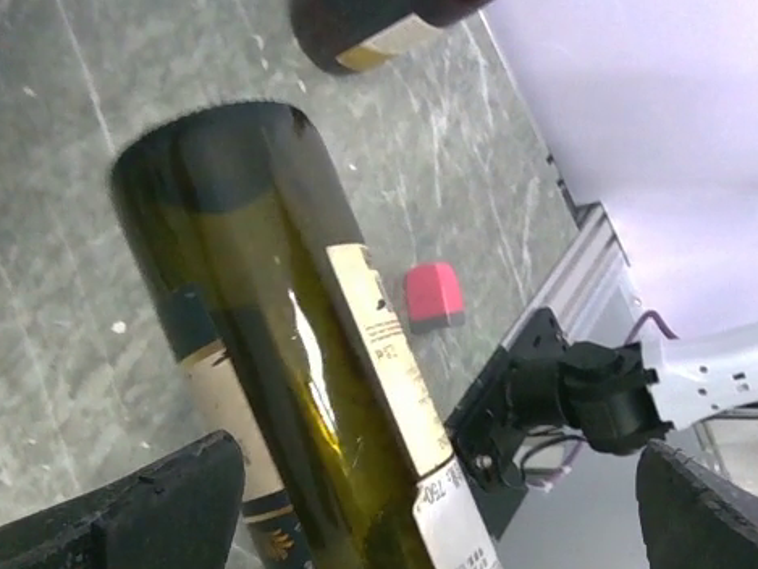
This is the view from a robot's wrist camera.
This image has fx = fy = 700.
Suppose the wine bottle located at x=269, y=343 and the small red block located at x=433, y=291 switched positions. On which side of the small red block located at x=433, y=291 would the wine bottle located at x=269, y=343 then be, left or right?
Right
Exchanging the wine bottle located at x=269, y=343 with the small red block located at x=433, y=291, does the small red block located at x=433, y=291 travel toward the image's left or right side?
Left
